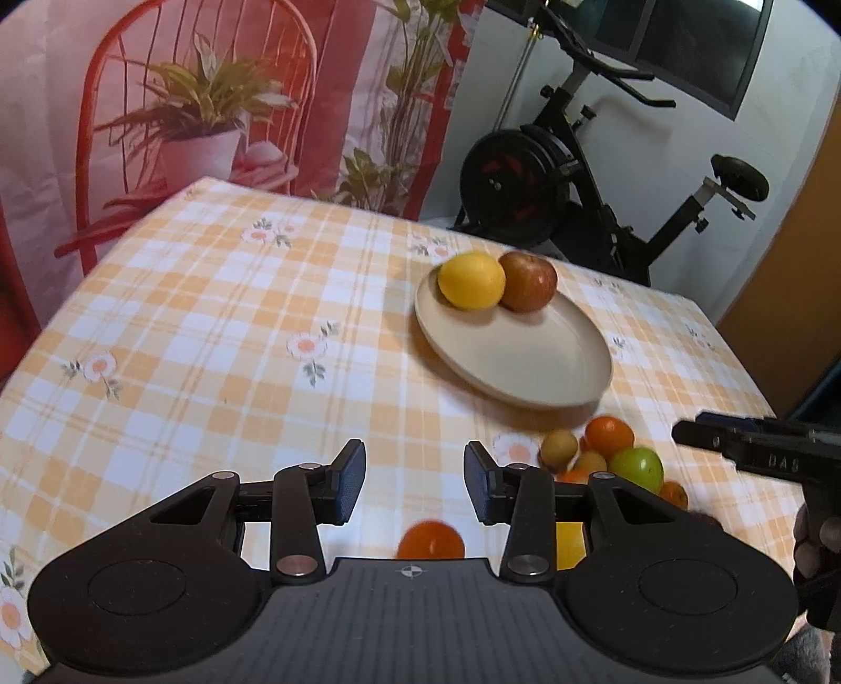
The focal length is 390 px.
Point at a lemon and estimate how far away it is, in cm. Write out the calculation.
Pixel: (471, 281)
Edge pixels: (437, 280), (505, 280)
Apparent size = 505 − 437 = 68 px
Physical size ≈ 6.3 cm
Depth = focal length × physical size / apparent size = 390 × 6.3 / 68 = 36.1 cm
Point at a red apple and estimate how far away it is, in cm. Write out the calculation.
Pixel: (530, 276)
Edge pixels: (527, 253), (529, 312)
Apparent size = √((529 − 527)² + (312 − 253)²) = 59 px
Physical size ≈ 5.8 cm
Depth = focal length × physical size / apparent size = 390 × 5.8 / 59 = 38.3 cm
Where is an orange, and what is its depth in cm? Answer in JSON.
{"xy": [608, 435], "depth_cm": 26.7}
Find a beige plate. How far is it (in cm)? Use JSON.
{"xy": [547, 357], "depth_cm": 35.6}
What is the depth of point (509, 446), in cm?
27.6
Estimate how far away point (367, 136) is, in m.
0.760
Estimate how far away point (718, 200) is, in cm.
101.9
